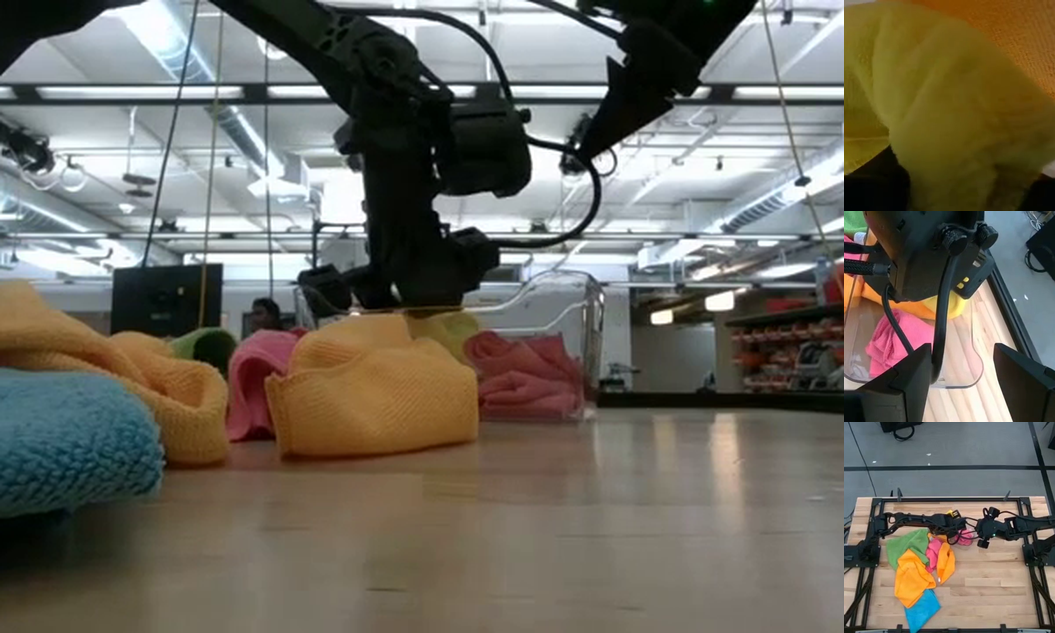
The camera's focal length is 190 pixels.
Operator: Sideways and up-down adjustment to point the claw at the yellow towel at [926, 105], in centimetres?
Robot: Roughly 0.8 cm to the left and 3.3 cm up.
